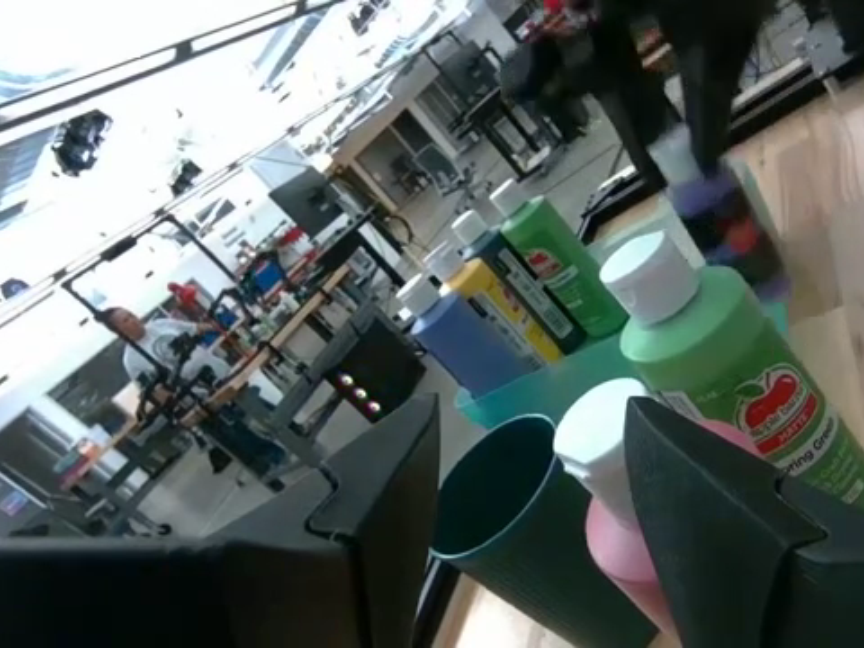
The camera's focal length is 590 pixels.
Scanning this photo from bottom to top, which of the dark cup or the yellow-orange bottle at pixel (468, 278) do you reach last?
The yellow-orange bottle.
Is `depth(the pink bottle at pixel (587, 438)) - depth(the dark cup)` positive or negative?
Negative.
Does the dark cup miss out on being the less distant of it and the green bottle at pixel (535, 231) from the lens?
No.
